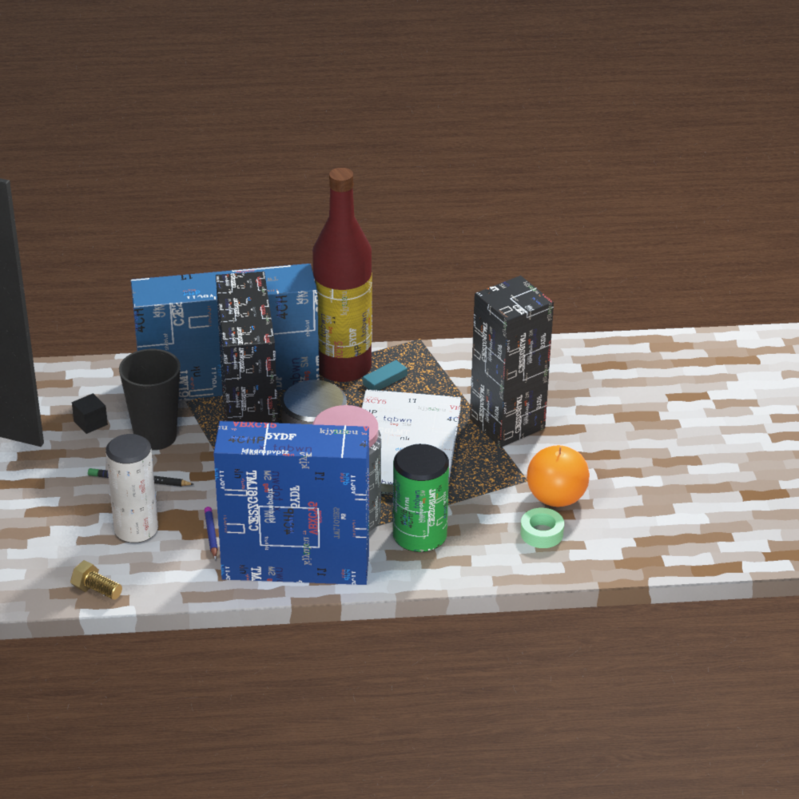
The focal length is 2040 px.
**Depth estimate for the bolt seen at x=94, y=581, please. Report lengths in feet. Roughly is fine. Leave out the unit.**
8

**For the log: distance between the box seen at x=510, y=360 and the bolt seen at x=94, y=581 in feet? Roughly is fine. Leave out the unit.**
2

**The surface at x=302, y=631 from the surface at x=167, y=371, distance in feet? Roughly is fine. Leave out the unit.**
3

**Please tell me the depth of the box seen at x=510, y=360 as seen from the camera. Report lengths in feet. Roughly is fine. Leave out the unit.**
8

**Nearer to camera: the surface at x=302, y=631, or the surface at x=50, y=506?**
surface at x=50, y=506

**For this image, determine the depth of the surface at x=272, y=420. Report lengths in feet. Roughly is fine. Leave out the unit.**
8

